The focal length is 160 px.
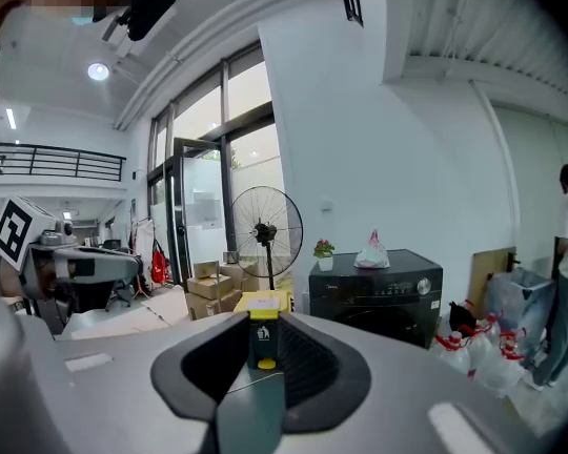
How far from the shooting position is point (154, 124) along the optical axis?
2.858 metres

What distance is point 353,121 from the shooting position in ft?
4.104

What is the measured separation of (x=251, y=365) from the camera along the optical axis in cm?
94.9

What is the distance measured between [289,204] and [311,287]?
0.740 meters

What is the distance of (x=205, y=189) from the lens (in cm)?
198.7

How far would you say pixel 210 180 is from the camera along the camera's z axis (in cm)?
205.1

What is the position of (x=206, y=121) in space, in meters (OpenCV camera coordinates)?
(-1.232, -1.788, 2.194)

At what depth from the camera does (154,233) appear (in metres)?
2.340

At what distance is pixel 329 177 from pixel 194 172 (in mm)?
1696

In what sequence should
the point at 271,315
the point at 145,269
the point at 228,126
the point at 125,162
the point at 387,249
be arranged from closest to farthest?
the point at 271,315 → the point at 387,249 → the point at 228,126 → the point at 145,269 → the point at 125,162

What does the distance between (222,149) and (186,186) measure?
0.771m

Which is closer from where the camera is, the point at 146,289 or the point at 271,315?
the point at 271,315

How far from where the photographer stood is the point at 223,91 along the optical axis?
6.569 feet

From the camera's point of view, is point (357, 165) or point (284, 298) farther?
point (357, 165)

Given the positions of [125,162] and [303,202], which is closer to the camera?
[303,202]

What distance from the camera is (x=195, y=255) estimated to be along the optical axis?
5.999ft

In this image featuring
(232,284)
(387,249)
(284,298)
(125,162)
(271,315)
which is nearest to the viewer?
(271,315)

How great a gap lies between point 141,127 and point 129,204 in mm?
1949

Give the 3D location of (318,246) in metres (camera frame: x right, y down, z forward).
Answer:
(0.168, 0.094, 0.772)

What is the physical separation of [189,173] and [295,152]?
1.385 meters

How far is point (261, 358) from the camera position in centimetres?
98.4

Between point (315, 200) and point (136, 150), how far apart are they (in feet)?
14.111

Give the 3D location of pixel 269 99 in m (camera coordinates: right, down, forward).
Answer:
(-0.142, -1.694, 1.796)
